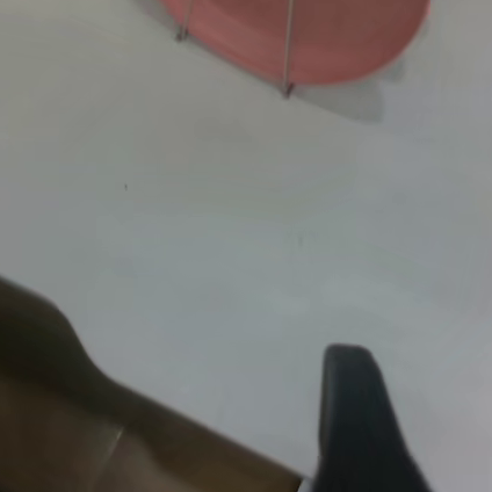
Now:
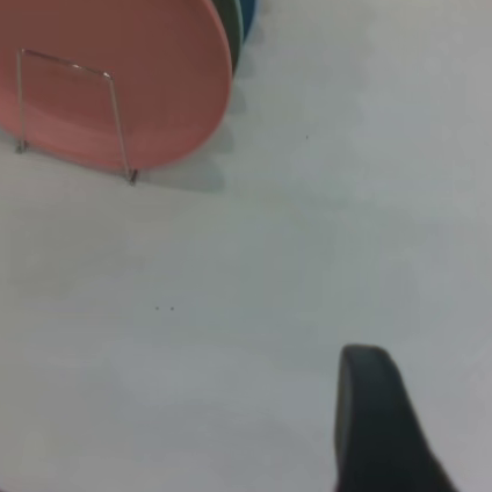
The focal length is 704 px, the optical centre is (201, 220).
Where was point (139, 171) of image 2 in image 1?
[296, 85]
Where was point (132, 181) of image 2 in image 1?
[287, 94]
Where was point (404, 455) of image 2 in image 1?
on the gripper
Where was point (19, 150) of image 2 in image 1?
[179, 37]
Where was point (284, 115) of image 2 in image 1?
[469, 54]
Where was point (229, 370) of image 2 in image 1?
[341, 314]
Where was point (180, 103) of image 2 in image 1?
[360, 24]
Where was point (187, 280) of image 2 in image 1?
[319, 212]
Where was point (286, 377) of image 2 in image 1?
[398, 336]
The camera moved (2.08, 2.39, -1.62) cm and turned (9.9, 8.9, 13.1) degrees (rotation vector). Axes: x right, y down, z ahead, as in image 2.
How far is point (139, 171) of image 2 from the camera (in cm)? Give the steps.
Match in image 1: (296, 85)
Lens distortion: small
Corrected for the turn = (296, 85) rotated by (-9.9, -8.9, -13.1) degrees = (167, 203)
Parallax in y = 203 − 171 = 32 px
Pixels from centre = 203 − 220 = -17 px
Depth = (focal length × move down − pixels from centre × move ahead) / parallax = (704 × 2.39 − (-17) × (-1.62)) / 32 = (1682.56 − 27.54) / 32 = 1655.02 / 32 = 51.7 cm
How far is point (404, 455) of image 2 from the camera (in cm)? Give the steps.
Match in image 1: it moves with the camera, so can't triangulate
Depth by eye ≈ 9.0 cm
